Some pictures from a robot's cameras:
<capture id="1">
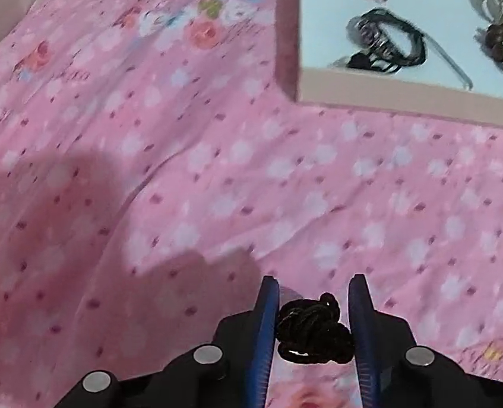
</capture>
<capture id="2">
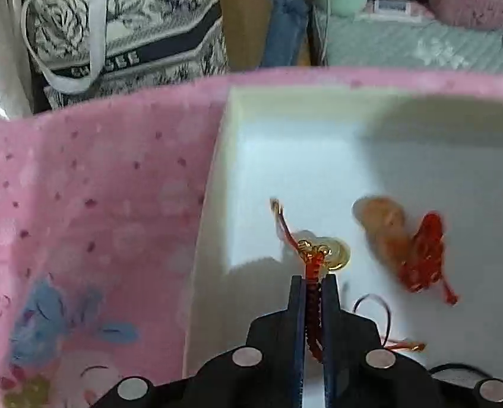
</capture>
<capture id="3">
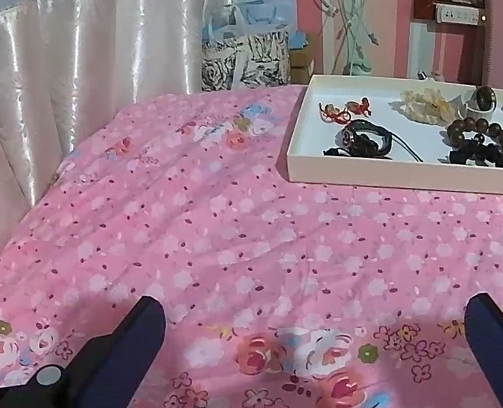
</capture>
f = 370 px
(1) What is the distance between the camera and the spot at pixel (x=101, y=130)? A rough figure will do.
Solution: 522 mm
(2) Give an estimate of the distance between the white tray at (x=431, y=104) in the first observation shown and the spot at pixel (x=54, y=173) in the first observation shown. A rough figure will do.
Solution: 254 mm
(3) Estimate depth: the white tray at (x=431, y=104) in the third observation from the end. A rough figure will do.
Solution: 232 mm
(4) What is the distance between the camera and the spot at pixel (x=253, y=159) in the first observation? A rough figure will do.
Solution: 225 mm
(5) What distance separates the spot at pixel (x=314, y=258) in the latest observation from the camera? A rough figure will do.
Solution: 299 mm
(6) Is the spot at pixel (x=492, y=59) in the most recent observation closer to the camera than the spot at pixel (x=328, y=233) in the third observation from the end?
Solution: No
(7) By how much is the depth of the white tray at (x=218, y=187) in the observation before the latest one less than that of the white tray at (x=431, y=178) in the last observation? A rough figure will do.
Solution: 207 mm
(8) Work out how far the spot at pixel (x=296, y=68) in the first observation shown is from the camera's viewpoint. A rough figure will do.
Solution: 264 mm
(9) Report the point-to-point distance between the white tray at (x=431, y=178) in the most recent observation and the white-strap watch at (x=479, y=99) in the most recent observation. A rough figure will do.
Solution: 245 mm
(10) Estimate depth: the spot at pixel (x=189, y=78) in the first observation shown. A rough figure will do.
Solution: 261 mm
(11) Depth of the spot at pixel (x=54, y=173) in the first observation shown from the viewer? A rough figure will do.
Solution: 198 mm
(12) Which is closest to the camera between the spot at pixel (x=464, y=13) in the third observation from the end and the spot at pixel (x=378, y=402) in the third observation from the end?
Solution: The spot at pixel (x=378, y=402) in the third observation from the end
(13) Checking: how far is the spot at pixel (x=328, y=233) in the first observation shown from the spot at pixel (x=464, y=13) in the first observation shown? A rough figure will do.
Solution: 323 mm
